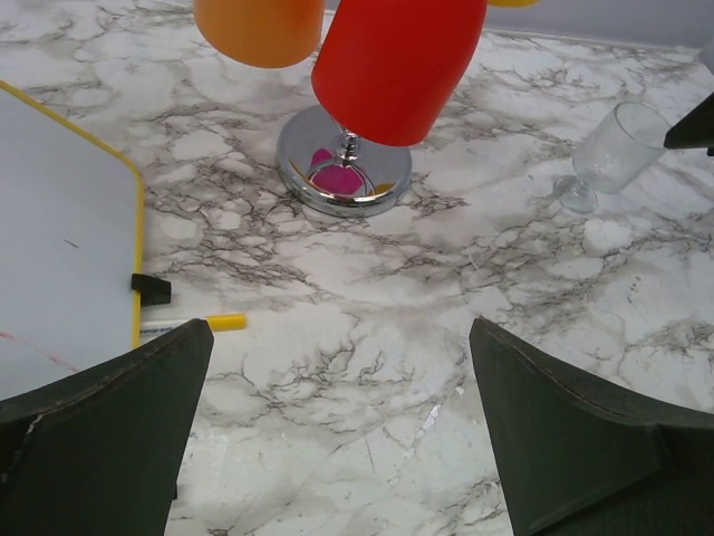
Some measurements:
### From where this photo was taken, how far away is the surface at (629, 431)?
Approximately 6.3 centimeters.

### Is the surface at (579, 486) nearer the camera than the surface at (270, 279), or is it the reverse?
The surface at (579, 486).

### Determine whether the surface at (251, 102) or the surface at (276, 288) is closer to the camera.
The surface at (276, 288).

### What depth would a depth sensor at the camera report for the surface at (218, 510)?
Approximately 30.3 centimeters.

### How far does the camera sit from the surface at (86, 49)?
Approximately 48.3 centimeters.

